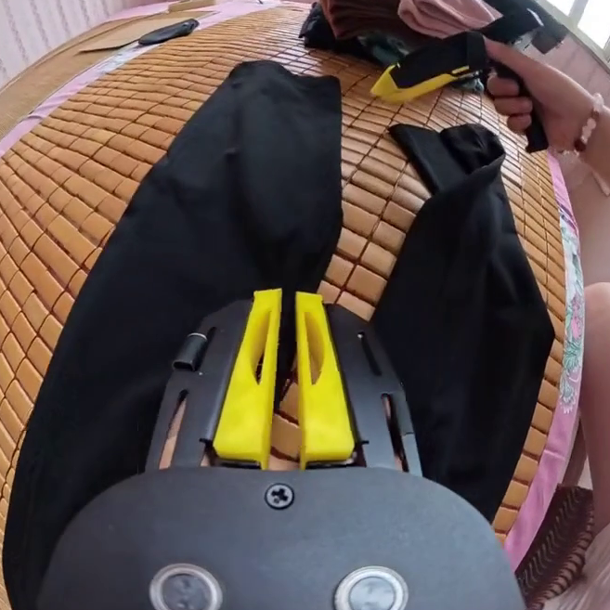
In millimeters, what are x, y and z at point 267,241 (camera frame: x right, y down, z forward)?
(-29, -50, 201)

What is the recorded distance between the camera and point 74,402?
14.9 centimetres

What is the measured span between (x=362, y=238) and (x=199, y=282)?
138 mm

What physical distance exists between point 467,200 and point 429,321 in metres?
0.147

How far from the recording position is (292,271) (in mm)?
200

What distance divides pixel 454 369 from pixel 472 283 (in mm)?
77

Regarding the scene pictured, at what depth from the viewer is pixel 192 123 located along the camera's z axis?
24.4 centimetres

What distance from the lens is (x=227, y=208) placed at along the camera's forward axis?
21.1 centimetres

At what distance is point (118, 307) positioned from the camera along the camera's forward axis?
175mm

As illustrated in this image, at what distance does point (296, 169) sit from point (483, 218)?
0.199 meters

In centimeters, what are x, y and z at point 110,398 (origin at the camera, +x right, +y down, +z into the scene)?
(-14.7, 7.3, 15.8)

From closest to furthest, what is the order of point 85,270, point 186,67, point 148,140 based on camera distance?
point 85,270, point 148,140, point 186,67

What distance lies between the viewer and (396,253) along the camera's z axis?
0.696 feet

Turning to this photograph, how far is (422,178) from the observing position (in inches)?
9.74

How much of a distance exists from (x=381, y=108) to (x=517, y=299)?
300 mm

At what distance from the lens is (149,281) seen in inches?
7.25

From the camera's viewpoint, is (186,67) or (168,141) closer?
(168,141)

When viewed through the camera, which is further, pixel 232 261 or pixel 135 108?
pixel 135 108

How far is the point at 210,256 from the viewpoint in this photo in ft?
0.646

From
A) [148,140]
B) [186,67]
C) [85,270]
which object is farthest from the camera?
[186,67]

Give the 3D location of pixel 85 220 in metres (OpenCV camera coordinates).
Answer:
(-0.219, -0.083, 0.196)

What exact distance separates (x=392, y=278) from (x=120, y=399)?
0.231 m

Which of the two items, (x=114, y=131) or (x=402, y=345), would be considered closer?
(x=402, y=345)
